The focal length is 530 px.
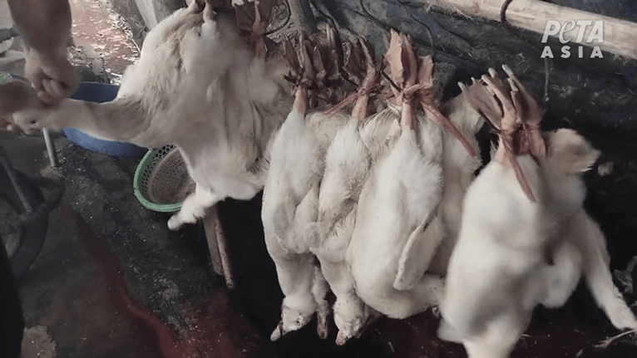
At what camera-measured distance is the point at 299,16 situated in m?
1.63

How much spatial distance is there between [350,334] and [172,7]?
3.57ft

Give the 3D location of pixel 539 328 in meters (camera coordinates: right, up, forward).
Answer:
(0.55, -0.37, 1.31)

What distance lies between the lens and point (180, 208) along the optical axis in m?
1.67

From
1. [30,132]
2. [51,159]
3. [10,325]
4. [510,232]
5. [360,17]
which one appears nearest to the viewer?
[510,232]

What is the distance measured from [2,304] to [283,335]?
0.69 metres

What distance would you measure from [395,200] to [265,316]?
93cm

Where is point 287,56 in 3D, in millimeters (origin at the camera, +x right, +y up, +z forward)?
(-55, 217, 939)

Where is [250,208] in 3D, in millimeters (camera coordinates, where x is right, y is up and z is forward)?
(-241, -106, 1883)

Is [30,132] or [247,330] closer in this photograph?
[30,132]

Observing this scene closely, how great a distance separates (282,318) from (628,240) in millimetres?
857

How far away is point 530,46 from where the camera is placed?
1.33m

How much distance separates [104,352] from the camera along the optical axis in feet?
4.97

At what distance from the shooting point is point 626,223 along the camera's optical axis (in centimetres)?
119

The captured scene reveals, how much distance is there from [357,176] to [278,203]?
191 millimetres

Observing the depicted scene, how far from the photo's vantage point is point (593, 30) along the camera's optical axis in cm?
85

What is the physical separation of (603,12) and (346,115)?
25.1 inches

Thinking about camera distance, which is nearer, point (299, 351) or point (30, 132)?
point (30, 132)

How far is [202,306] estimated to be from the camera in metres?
1.55

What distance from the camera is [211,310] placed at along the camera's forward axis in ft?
5.05

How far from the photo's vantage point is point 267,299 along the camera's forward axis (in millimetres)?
1697

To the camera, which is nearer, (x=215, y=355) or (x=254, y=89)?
(x=254, y=89)

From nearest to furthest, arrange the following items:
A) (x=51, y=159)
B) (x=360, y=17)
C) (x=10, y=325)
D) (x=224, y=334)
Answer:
(x=10, y=325), (x=224, y=334), (x=360, y=17), (x=51, y=159)
